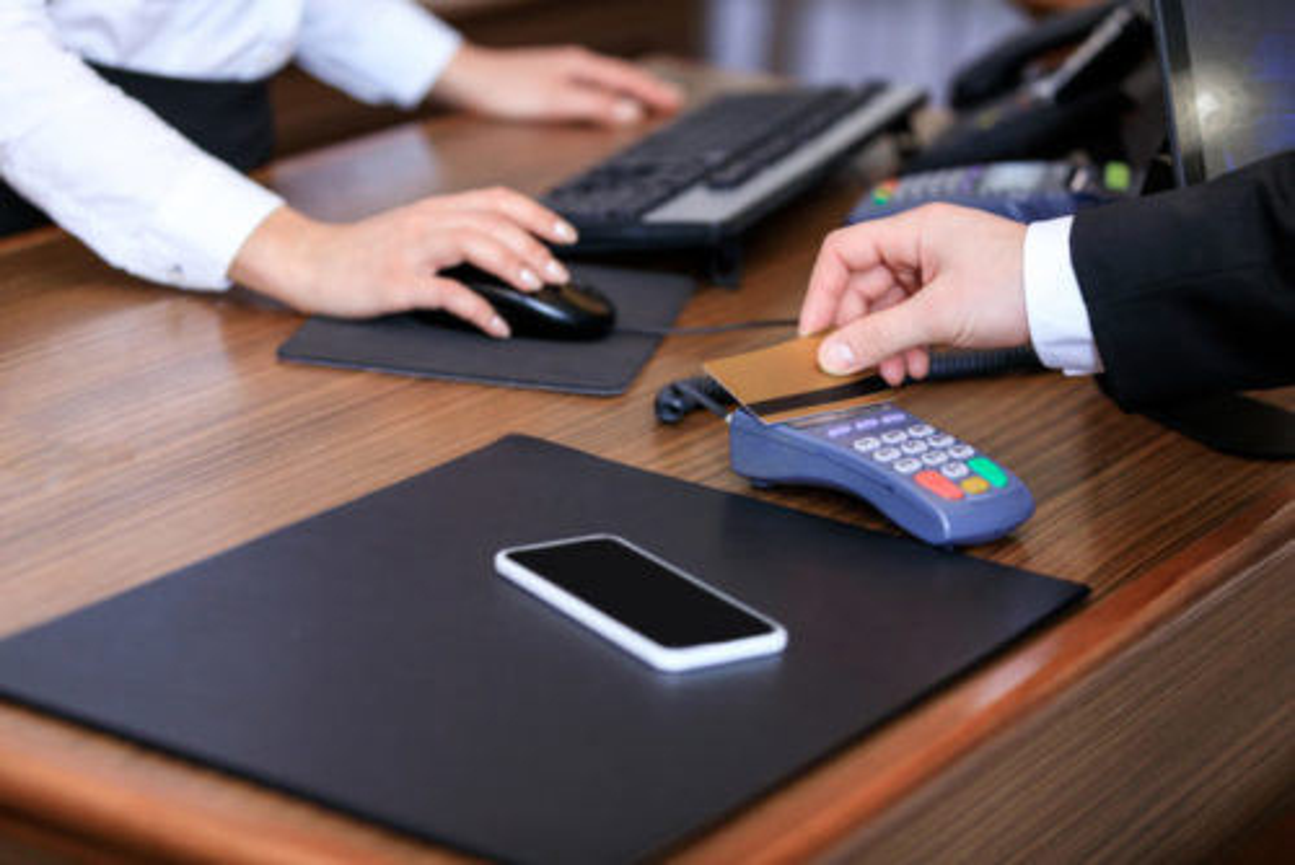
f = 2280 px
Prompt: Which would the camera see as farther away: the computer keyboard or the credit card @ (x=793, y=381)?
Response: The computer keyboard.

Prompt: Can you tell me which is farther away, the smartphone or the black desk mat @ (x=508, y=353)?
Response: The black desk mat.

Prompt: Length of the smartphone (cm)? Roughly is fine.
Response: 12 cm.

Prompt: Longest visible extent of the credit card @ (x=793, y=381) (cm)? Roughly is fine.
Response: 9 cm.

